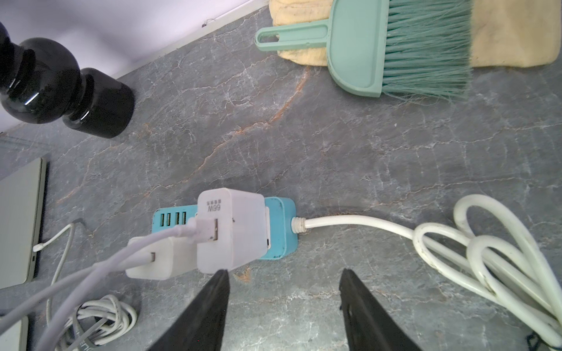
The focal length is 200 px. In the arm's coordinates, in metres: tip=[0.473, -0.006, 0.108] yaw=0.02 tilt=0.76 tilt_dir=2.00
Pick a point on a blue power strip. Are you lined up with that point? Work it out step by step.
Blue power strip: at (170, 216)
Going straight down, the gripper lands at: (318, 254)
Gap right in the image ≈ -0.152 m
Gap up in the image ≈ 0.031 m
Image right, in the arm's axes = (cos(yaw), sin(yaw)) = (cos(0.02), sin(0.02)) = (1.000, 0.020)
Image up, in the arm's axes = (-sin(yaw), cos(yaw)) = (-0.020, 1.000)
Move = gap right × image right + gap up × image up = -0.152 × (1.000, 0.020) + 0.031 × (-0.020, 1.000) = (-0.153, 0.028) m
New position = tip + move = (0.473, -0.006) + (-0.153, 0.028) = (0.320, 0.022) m
Length of the move = √((-0.153)² + 0.028²) = 0.156 m
Lined up (within 0.02 m)? 0.156 ≥ 0.02, so no
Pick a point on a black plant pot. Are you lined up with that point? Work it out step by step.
Black plant pot: at (47, 90)
Going straight down, the gripper lands at: (318, 254)
Gap right in the image ≈ -0.304 m
Gap up in the image ≈ 0.168 m
Image right, in the arm's axes = (cos(yaw), sin(yaw)) = (cos(0.02), sin(0.02)) = (1.000, 0.020)
Image up, in the arm's axes = (-sin(yaw), cos(yaw)) = (-0.020, 1.000)
Move = gap right × image right + gap up × image up = -0.304 × (1.000, 0.020) + 0.168 × (-0.020, 1.000) = (-0.307, 0.162) m
New position = tip + move = (0.473, -0.006) + (-0.307, 0.162) = (0.166, 0.156) m
Length of the move = √((-0.307)² + 0.162²) = 0.347 m
Lined up (within 0.02 m)? 0.347 ≥ 0.02, so no
